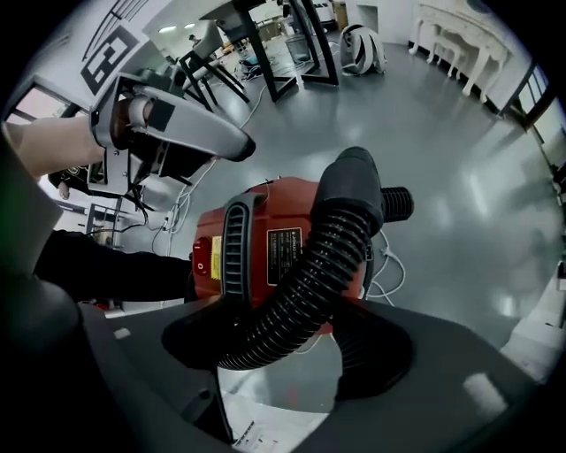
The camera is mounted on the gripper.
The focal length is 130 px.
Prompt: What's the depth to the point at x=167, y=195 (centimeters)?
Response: 103.1

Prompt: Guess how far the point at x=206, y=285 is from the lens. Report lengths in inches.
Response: 7.1

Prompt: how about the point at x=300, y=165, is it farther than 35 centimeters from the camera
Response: Yes.

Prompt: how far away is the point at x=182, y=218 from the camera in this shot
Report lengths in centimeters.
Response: 87.6

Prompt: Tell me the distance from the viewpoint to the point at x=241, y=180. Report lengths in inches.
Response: 29.3

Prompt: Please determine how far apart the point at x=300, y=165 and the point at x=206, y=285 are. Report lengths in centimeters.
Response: 65.3

